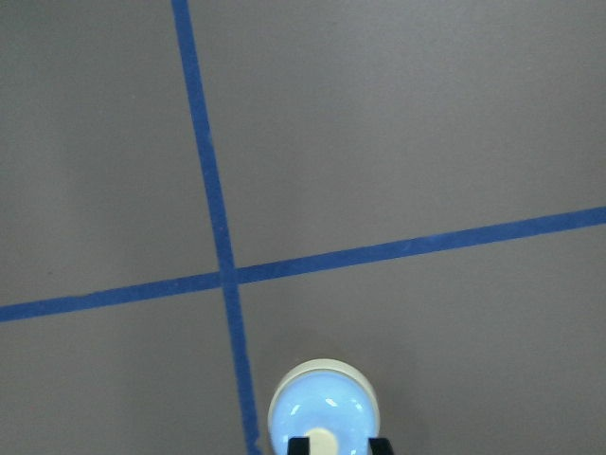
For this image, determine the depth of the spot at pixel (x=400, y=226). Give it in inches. Looks like 10.2 in.
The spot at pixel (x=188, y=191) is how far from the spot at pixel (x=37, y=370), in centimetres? Roughly 15.3 cm.
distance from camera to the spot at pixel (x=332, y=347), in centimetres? About 26.4 cm from the camera.
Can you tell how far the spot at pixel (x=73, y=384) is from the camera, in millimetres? Depth: 278 mm.
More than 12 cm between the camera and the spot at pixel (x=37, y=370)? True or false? True.
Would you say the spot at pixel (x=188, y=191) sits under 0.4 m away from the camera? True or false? True.
